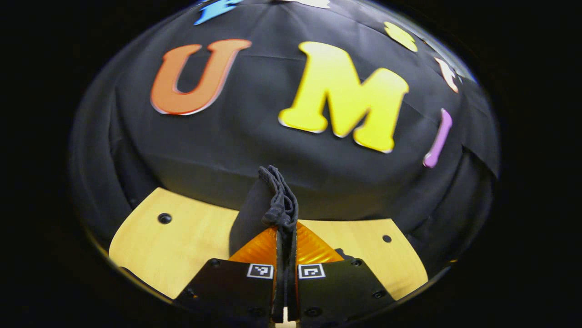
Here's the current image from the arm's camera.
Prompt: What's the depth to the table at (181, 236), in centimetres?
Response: 29.6

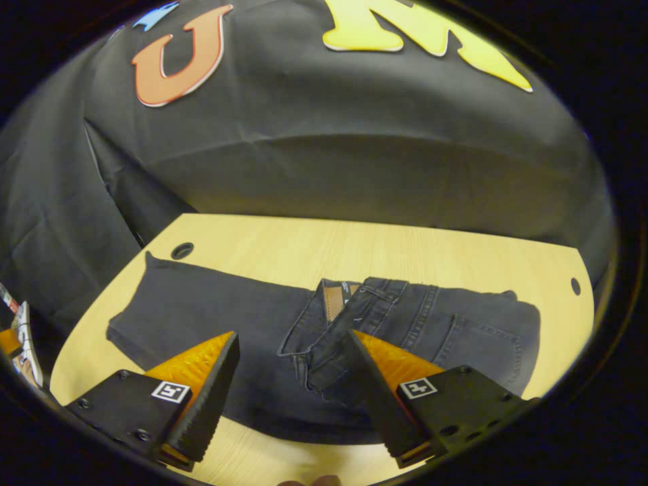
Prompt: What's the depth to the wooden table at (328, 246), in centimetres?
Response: 37.6

